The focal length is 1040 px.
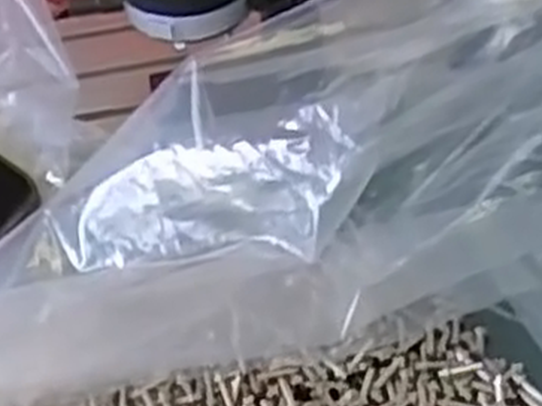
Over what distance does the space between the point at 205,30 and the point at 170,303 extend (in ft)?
0.339

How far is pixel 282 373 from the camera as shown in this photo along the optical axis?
36.3 centimetres

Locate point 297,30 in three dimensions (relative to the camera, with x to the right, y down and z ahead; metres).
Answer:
(0.009, -0.058, 0.359)

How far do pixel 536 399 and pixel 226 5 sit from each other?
181 millimetres

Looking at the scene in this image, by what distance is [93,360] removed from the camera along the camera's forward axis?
0.373m

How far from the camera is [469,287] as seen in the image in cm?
38.6

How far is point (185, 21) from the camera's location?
1.284 ft

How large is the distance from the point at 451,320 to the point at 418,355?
2.1cm

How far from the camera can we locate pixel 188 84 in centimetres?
36.4

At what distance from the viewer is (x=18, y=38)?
17.26 inches

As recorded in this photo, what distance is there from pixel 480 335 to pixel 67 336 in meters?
0.148

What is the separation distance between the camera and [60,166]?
0.411m

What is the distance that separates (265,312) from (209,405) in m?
0.041

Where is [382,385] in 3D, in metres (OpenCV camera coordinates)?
(0.039, 0.063, 0.362)

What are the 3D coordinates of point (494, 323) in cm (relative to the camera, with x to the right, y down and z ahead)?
(7.9, 4.3, 37.4)

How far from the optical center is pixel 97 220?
36.2 centimetres

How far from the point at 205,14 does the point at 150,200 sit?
0.081 meters

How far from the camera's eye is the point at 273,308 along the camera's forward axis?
377 millimetres
